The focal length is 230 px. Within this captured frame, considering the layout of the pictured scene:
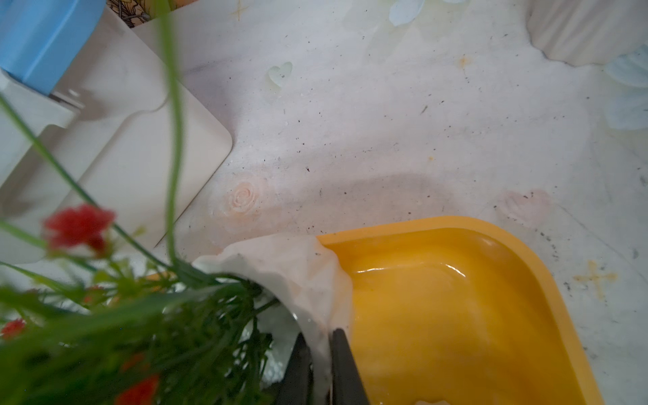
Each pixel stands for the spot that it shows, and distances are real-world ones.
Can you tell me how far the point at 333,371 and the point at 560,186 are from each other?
0.239m

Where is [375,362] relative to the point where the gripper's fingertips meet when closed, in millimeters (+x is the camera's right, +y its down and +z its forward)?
(50, 77, 108)

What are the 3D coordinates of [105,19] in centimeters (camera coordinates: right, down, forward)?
(-13.1, -10.9, 14.0)

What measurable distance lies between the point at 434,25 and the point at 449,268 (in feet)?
0.808

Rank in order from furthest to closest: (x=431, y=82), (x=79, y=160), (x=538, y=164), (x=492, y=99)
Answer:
(x=431, y=82), (x=492, y=99), (x=538, y=164), (x=79, y=160)

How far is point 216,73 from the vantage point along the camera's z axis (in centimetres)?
32.5

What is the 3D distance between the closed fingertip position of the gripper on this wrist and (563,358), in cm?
13.5

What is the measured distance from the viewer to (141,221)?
0.250 m

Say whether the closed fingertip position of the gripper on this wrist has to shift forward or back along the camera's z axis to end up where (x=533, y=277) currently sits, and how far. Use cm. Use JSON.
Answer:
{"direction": "forward", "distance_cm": 3.2}

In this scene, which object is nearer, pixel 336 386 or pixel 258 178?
pixel 336 386

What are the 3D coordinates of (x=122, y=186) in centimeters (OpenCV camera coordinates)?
(-18.0, -2.0, 20.8)

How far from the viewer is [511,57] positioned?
0.727 ft

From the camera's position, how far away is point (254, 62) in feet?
1.018

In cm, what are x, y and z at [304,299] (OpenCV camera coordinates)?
(-0.5, 3.3, 8.8)

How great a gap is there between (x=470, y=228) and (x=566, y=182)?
0.129m

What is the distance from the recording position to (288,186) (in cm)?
26.2

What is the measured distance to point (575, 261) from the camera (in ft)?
0.586

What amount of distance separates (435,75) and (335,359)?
268mm

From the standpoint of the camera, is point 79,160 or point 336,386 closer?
point 336,386

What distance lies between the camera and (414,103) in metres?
0.238

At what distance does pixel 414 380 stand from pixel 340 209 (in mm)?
155

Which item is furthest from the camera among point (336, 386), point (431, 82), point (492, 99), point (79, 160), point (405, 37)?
point (405, 37)

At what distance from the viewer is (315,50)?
29.0 centimetres

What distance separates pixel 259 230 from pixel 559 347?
246mm

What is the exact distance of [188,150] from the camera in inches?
9.33

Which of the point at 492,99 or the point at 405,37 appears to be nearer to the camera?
the point at 492,99

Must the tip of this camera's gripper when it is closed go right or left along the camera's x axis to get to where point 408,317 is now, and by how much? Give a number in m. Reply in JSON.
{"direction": "right", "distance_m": 0.079}
